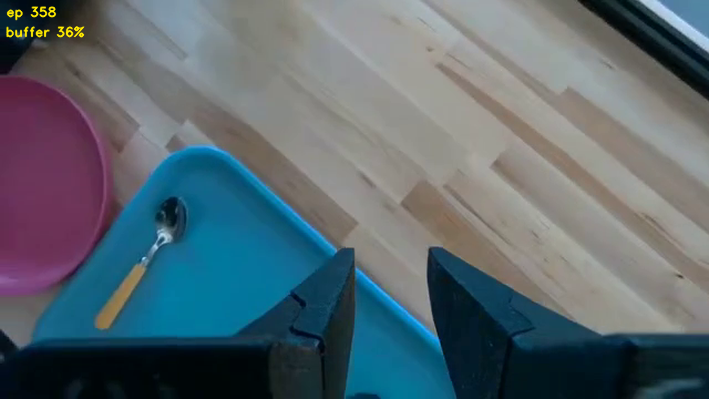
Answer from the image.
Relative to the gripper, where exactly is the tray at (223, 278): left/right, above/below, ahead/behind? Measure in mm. Left by 169 mm / down by 173 mm / forward by 257 mm
